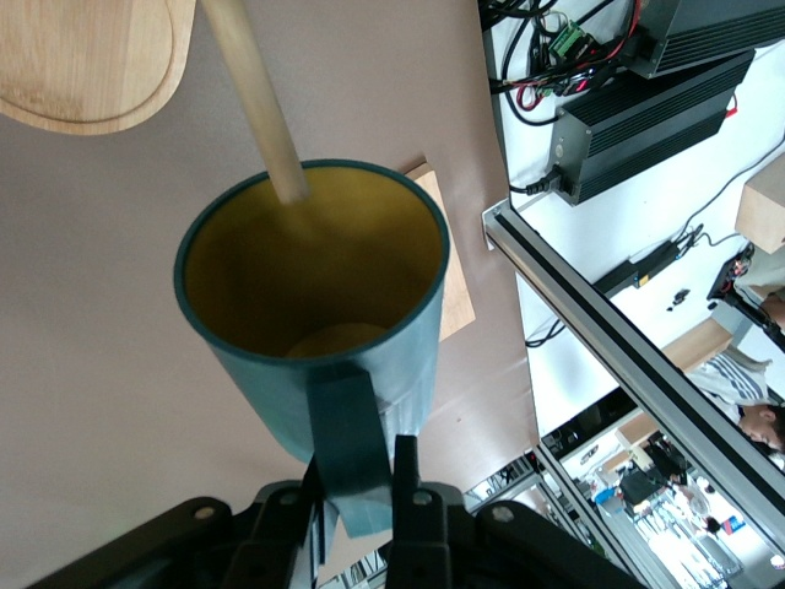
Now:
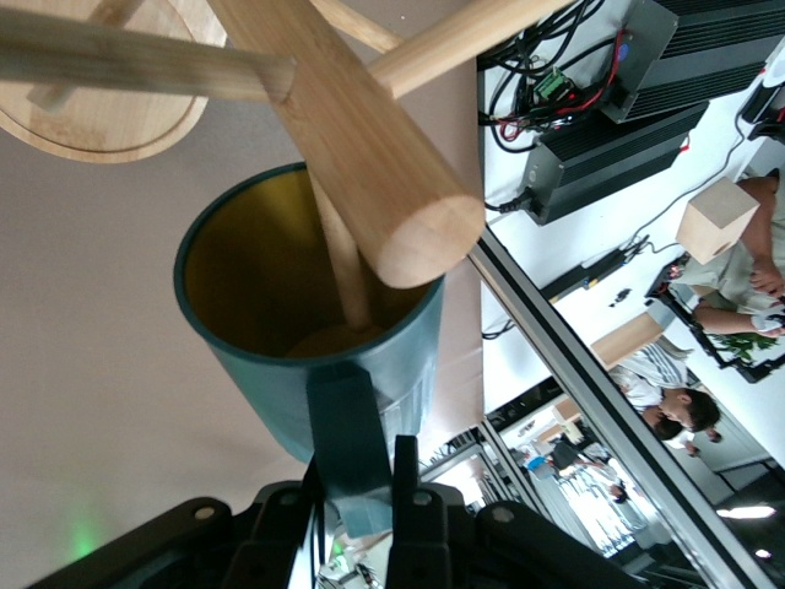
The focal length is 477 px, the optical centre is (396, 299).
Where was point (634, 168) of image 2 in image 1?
[674, 134]
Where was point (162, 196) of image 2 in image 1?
[154, 177]
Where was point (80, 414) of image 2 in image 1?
[98, 427]
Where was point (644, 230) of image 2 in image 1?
[696, 218]
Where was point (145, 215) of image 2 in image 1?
[139, 198]
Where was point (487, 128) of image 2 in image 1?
[502, 96]
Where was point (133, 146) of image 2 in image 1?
[113, 115]
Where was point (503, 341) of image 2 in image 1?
[550, 350]
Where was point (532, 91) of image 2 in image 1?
[548, 50]
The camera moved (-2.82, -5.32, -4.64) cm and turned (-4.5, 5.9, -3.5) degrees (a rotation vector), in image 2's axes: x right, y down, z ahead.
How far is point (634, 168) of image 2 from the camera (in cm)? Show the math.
Match in image 1: (674, 134)
Lens distortion: small
With the camera's turn undone = (674, 134) rotated by (4.5, -5.9, 3.5) degrees = (629, 117)
Disparity in y = 117 - 168 = -51 px
Pixels from centre = 117 - 299 = -182 px
Depth = (focal length * move down - pixels from centre * move ahead) / disparity = (477 * (-5.32) - (-182) * (-4.64)) / (-51) = (-2537.64 - 844.48) / (-51) = -3382.12 / (-51) = 66.3 cm
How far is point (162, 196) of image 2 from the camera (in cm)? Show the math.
Match in image 1: (154, 177)
Lens distortion: small
With the camera's turn undone = (154, 177) rotated by (4.5, -5.9, 3.5) degrees = (91, 110)
Disparity in y = 110 - 196 = -86 px
Pixels from centre = 110 - 299 = -189 px
Depth = (focal length * move down - pixels from centre * move ahead) / disparity = (477 * (-5.32) - (-189) * (-4.64)) / (-86) = (-2537.64 - 876.96) / (-86) = -3414.6 / (-86) = 39.7 cm
